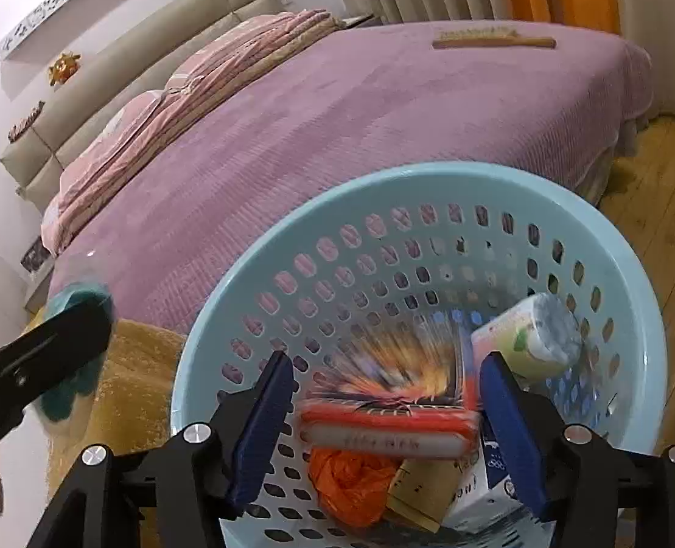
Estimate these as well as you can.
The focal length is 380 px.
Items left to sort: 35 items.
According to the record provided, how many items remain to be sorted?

There are 35 items left to sort.

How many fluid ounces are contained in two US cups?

Two US cups contain 16 US fluid ounces.

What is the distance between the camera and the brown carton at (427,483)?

Around 20.4cm.

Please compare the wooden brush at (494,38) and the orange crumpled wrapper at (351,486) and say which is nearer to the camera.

The orange crumpled wrapper is closer to the camera.

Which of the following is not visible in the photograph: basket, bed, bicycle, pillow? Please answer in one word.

Bicycle

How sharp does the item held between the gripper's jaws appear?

Blurred, apparently by motion.

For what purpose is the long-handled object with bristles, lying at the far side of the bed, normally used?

It is normally used for brushing dust and debris off surfaces.

